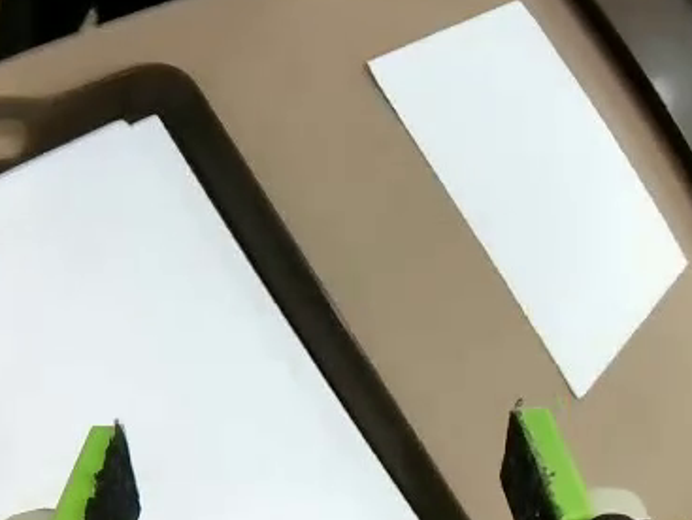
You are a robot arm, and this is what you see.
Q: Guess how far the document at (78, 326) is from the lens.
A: Estimated at 34.6 centimetres.
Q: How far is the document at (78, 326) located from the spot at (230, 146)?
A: About 13.7 centimetres.
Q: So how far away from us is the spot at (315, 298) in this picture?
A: Somewhere near 39.8 centimetres.
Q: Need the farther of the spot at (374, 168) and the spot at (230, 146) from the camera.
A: the spot at (374, 168)
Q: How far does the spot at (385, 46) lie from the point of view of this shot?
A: Looks like 50.8 centimetres.
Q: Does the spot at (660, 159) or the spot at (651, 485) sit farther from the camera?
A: I think the spot at (660, 159).
